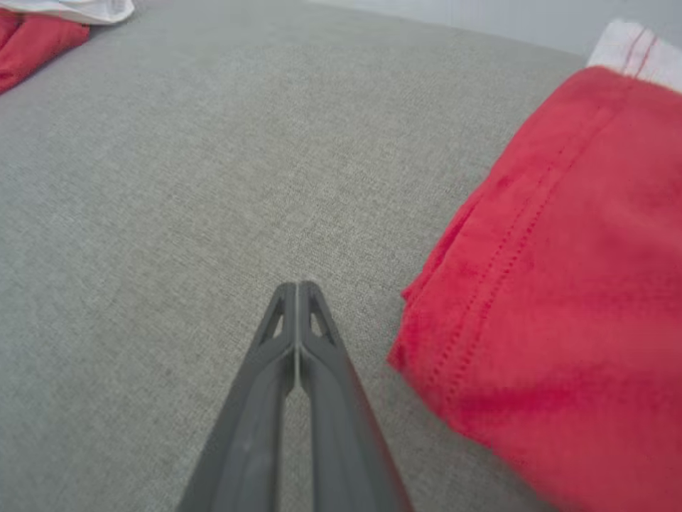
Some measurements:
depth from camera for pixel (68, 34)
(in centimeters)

28.8 cm

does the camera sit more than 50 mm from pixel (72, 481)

yep

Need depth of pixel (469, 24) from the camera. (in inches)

11.6 in

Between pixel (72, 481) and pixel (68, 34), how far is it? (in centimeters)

35.7 cm

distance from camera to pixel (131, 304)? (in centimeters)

14.3 cm

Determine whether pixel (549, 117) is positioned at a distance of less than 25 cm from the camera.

yep

